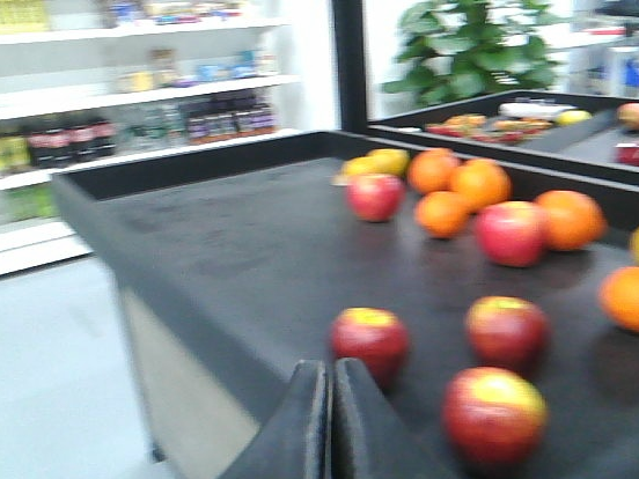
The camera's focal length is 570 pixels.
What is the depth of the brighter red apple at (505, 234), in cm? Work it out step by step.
Real span ≈ 9.6 cm
Edge pixels: (475, 234), (545, 234)
Apparent span = 545 − 475 = 70 px
Distance from the camera = focal length × real span / apparent span = 570 × 9.6 / 70 = 78.2 cm
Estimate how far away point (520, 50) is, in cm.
268.3
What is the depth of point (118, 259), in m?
0.881
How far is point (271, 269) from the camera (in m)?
0.876
